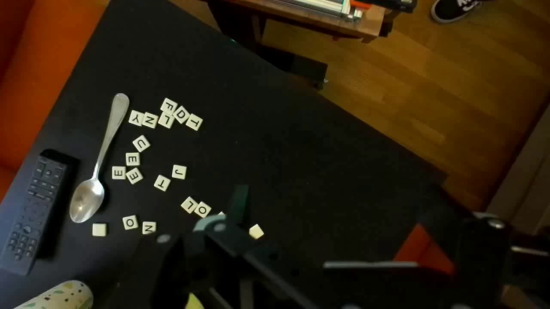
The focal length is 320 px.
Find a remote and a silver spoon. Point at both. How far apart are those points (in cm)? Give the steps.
Remote: at (54, 162), depth ≈ 44.8 cm
Silver spoon: at (88, 194), depth ≈ 45.9 cm
Difference in the image plane ≈ 6.3 cm
Depth difference = 45.9 − 44.8 = 1.1 cm
Straight-line distance = √(difference in the image plane² + depth difference²) = √(6.3² + 1.1²) = 6.4 cm
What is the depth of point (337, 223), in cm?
47.5
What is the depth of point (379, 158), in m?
0.47
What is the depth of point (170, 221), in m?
0.47
